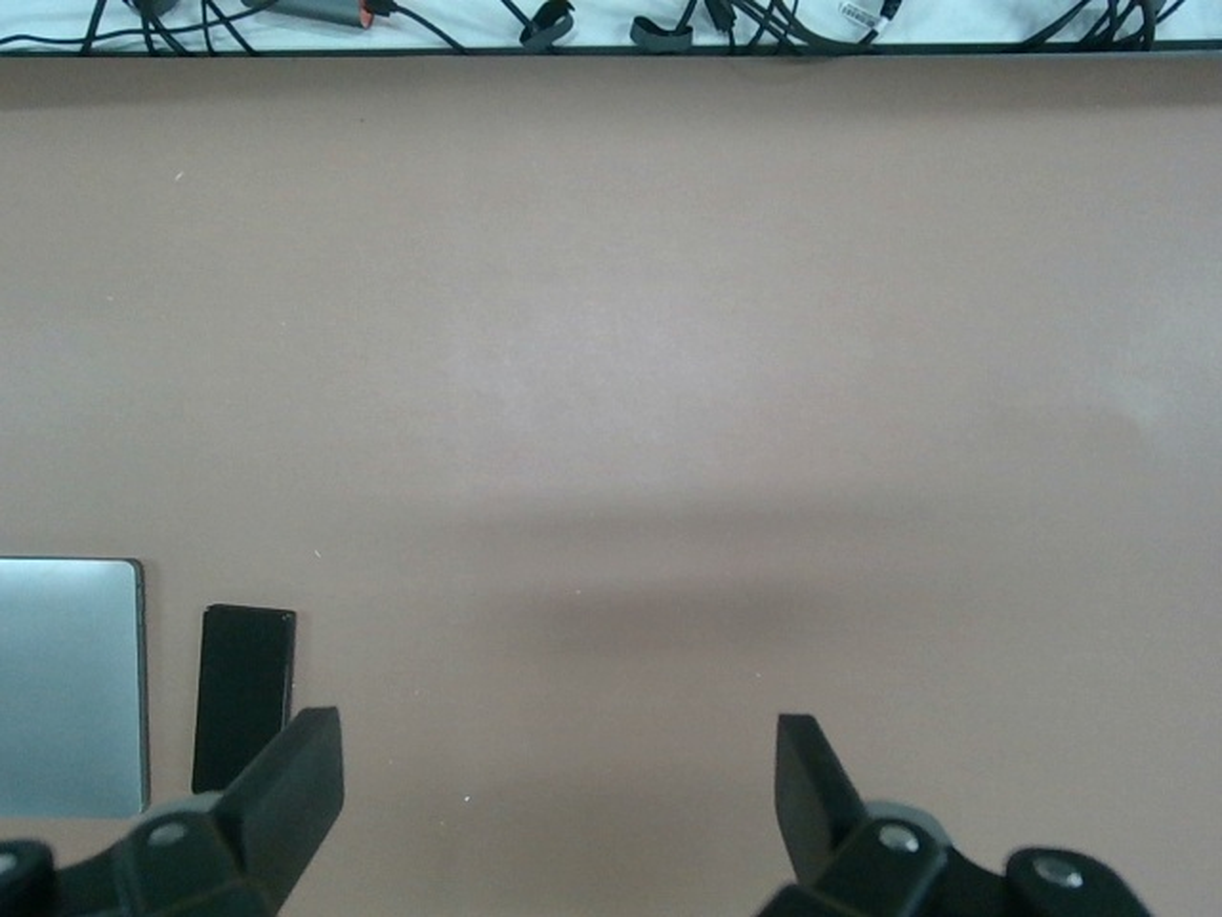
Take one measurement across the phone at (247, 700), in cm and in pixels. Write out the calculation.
Physical size ≈ 7.6 cm
Opposite edges: (197, 697), (290, 703)
Size in pixels = √((290 - 197)² + (703 - 697)²) = 93 px
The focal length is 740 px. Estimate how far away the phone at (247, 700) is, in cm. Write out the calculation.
Distance = focal length × physical size / size in pixels = 740 × 7.6 / 93 = 60.5 cm
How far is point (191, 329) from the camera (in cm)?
58.1
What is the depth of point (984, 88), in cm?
56.5
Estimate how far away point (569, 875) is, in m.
0.603
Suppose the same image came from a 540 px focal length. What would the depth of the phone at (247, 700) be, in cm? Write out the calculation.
Distance = focal length × physical size / size in pixels = 540 × 7.6 / 93 = 44.1 cm
